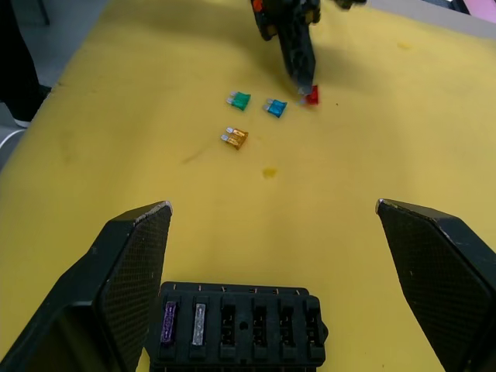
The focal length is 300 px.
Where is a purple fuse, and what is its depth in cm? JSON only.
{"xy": [168, 323], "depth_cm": 15.2}
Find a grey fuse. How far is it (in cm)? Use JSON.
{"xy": [198, 323], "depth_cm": 15.6}
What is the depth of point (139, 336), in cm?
7.4
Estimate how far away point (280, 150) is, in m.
0.264
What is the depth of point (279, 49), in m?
0.330
